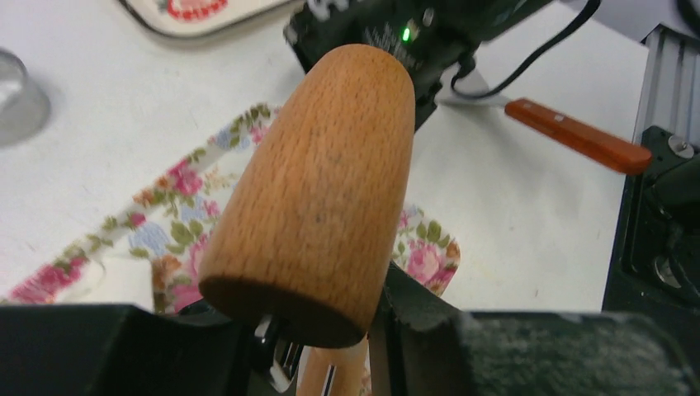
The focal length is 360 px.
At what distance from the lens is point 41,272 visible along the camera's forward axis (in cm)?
23.4

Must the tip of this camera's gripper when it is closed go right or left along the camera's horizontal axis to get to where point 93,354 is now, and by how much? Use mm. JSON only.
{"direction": "left", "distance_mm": 17}

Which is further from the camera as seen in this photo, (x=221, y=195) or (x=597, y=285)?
(x=597, y=285)

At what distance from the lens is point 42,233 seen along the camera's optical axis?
24.5 centimetres

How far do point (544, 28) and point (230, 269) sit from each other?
532mm

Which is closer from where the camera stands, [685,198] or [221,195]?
[221,195]

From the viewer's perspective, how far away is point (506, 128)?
0.367m

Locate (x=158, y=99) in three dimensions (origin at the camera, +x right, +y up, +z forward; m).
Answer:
(-0.164, 0.090, 0.308)

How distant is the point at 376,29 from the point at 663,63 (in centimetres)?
49.8

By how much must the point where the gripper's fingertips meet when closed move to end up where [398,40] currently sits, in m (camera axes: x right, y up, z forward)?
(0.031, 0.100, 0.034)

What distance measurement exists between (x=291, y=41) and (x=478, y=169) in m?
0.213

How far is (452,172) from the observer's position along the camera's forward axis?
33.1 centimetres

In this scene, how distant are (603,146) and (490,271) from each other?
12.5 centimetres

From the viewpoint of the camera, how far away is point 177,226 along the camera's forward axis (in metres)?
0.264

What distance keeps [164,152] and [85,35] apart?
0.486ft

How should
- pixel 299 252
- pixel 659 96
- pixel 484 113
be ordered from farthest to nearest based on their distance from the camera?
pixel 659 96 → pixel 484 113 → pixel 299 252

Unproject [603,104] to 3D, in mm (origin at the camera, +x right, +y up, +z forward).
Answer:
(299, 115, 413)

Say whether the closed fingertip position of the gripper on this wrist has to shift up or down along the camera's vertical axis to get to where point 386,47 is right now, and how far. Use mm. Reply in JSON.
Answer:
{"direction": "up", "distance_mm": 99}

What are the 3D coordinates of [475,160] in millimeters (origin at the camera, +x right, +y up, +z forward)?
(122, 40, 341)

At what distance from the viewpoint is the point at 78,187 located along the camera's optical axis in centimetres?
26.3

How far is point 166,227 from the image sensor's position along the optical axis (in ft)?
0.859

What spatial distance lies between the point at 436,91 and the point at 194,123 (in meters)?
0.201

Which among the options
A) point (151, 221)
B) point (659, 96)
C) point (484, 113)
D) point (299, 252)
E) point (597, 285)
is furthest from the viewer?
point (659, 96)

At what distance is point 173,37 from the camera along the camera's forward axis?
320 millimetres

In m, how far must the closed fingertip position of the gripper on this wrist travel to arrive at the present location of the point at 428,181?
0.192

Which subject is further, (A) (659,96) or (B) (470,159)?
(A) (659,96)

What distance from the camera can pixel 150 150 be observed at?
286mm
